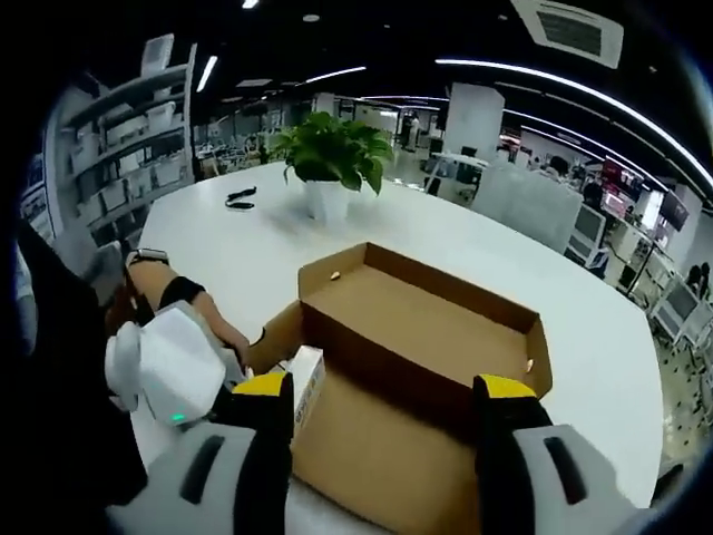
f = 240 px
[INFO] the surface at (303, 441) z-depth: 0.21 metres
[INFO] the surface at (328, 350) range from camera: 0.30 metres
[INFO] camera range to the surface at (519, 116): 3.65 metres
